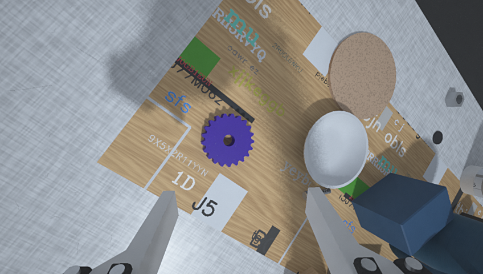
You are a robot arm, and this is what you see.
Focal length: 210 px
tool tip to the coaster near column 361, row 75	21 centimetres.
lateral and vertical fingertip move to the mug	21 centimetres to the right, then 10 centimetres down.
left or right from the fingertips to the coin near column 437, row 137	Right.
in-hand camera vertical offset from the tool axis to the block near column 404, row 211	7 centimetres down.
